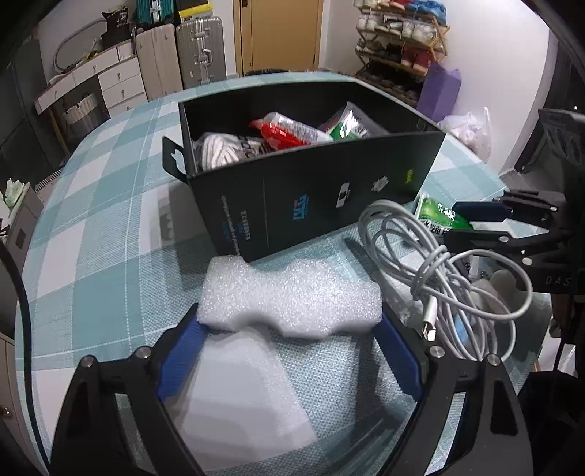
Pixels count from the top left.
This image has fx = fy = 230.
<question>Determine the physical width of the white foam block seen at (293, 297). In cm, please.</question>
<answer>3.9</answer>
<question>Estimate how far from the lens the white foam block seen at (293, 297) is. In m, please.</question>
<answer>0.104</answer>
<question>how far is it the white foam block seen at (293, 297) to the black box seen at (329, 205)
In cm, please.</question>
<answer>6.0</answer>
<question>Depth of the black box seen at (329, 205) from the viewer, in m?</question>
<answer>0.132</answer>
